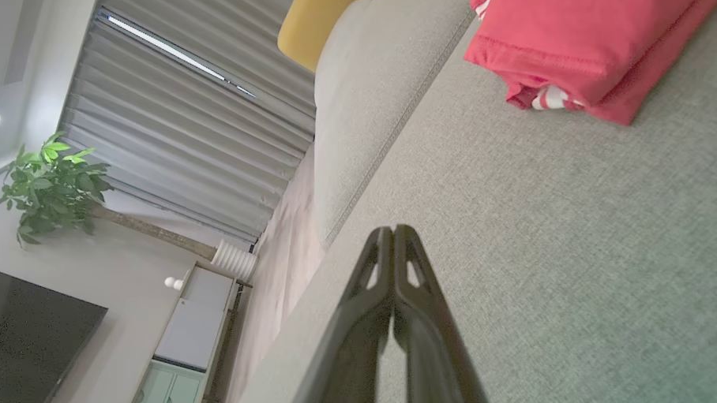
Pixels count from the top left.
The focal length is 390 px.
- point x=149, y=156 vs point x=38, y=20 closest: Point x=38, y=20
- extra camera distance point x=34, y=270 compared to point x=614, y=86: 2.62 m
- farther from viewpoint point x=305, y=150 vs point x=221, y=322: Point x=305, y=150
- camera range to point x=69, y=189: 3.04 m
